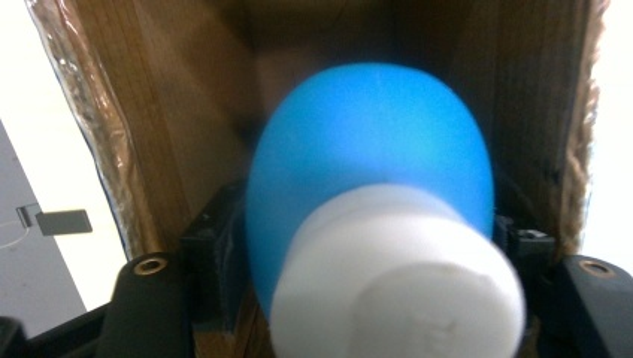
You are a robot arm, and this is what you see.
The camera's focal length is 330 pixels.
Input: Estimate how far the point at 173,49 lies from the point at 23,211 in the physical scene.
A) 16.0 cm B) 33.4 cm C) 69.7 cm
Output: B
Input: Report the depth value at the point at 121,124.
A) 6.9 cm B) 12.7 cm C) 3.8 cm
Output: A
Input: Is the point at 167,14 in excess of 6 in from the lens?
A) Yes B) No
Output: B
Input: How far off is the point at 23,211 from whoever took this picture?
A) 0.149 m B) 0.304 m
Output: B
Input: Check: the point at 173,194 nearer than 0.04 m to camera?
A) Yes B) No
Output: B
